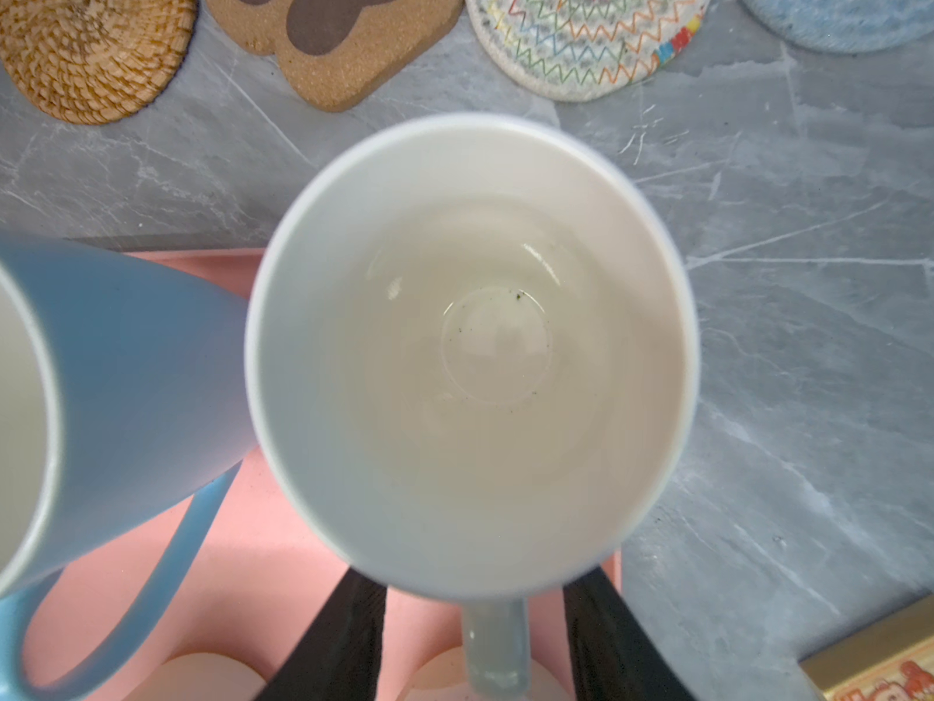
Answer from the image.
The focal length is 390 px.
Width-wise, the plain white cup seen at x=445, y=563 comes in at 8.1 centimeters.
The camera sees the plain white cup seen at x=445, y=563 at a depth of 7.5 centimeters.
